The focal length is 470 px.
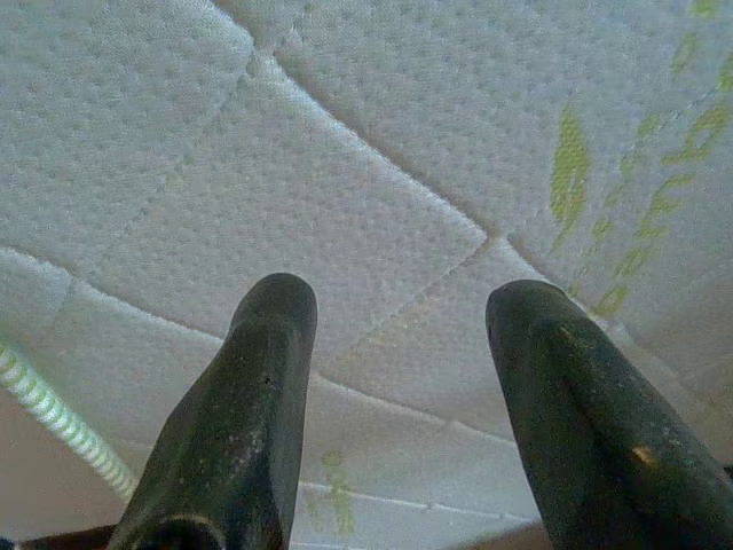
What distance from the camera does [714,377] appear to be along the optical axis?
29.9 centimetres

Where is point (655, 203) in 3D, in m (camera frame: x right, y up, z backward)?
(0.108, 0.028, -0.172)

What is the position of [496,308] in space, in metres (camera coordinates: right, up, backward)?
(0.028, -0.007, -0.100)

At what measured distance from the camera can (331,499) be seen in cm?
33.9

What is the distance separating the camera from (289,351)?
0.243 feet

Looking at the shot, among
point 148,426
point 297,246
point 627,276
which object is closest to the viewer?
point 297,246

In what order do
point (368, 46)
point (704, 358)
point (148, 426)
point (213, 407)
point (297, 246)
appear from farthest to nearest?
point (704, 358), point (148, 426), point (297, 246), point (368, 46), point (213, 407)

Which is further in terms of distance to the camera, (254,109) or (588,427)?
(254,109)

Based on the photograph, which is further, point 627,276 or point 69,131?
point 627,276

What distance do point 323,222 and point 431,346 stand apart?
3.61 inches

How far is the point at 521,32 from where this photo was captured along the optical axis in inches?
4.71

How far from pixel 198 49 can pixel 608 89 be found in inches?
4.50

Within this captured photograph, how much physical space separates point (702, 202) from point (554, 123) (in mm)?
82

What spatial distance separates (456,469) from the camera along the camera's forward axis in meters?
0.337

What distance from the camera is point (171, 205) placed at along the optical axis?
0.141 metres

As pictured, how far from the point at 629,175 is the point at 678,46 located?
0.143ft

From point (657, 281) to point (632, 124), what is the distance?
0.095m

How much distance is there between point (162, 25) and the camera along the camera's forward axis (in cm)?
10.6

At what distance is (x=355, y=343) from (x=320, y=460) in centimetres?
12.1

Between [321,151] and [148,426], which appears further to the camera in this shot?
[148,426]

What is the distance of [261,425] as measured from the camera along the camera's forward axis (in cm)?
6.0

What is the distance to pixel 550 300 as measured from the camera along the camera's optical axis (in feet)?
0.277

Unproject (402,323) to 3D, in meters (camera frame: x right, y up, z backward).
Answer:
(0.015, -0.020, -0.201)
